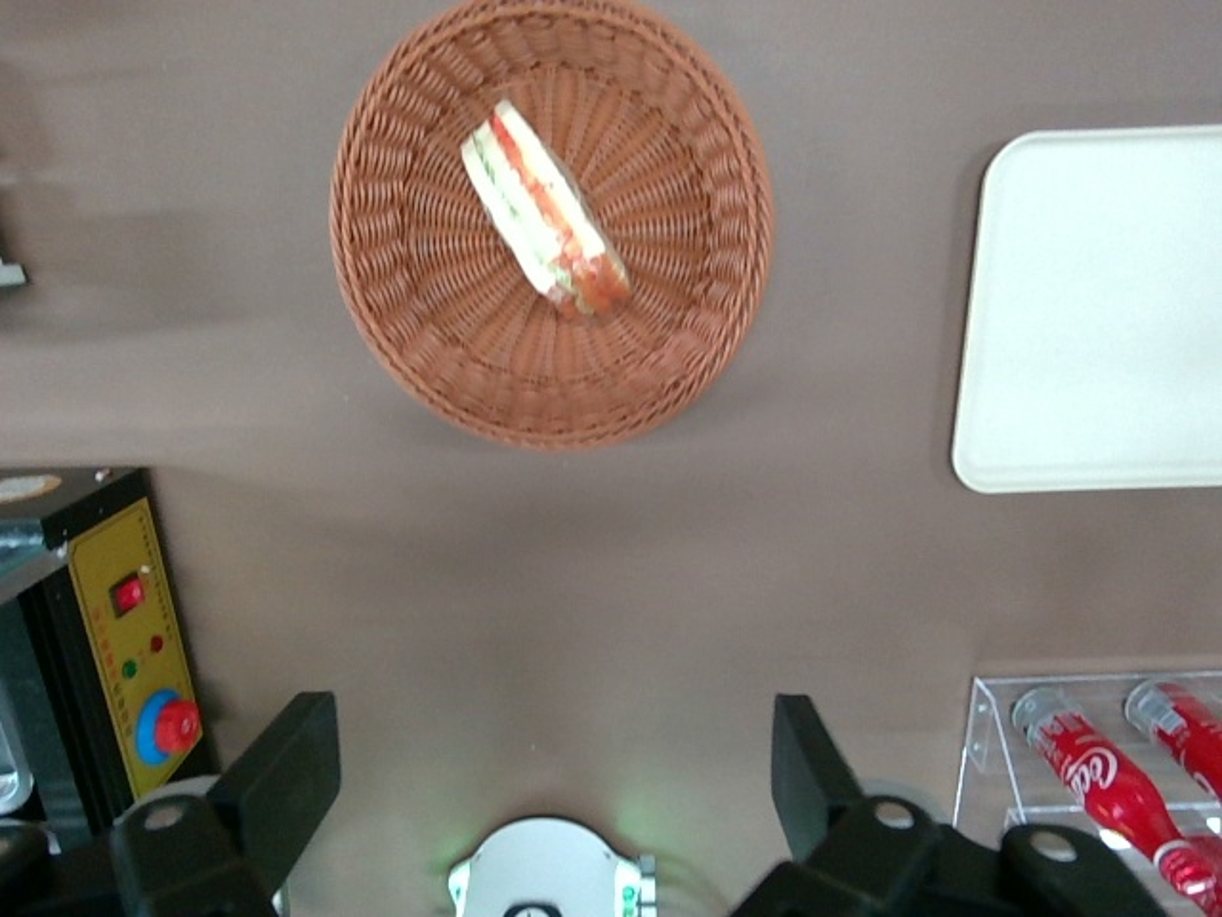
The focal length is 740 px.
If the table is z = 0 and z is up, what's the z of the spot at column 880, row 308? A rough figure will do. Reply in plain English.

The spot at column 880, row 308 is 0 mm above the table.

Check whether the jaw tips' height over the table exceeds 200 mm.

yes

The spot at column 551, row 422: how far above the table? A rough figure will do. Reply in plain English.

The spot at column 551, row 422 is 42 mm above the table.

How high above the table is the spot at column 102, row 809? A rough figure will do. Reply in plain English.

Relative to the table, the height of the spot at column 102, row 809 is 137 mm.

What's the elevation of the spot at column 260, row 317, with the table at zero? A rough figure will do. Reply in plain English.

Relative to the table, the height of the spot at column 260, row 317 is 0 mm.

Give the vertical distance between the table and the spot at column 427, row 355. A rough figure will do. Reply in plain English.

The spot at column 427, row 355 is 31 mm above the table.

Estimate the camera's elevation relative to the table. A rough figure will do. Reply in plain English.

The camera is 568 mm above the table.

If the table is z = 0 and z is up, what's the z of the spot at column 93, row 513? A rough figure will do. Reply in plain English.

Relative to the table, the height of the spot at column 93, row 513 is 76 mm.

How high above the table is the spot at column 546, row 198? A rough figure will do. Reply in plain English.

Relative to the table, the height of the spot at column 546, row 198 is 75 mm.

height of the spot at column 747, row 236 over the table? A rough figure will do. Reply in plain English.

Measured up from the table, the spot at column 747, row 236 is at 50 mm.

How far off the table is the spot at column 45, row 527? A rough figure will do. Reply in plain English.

Measured up from the table, the spot at column 45, row 527 is at 122 mm.

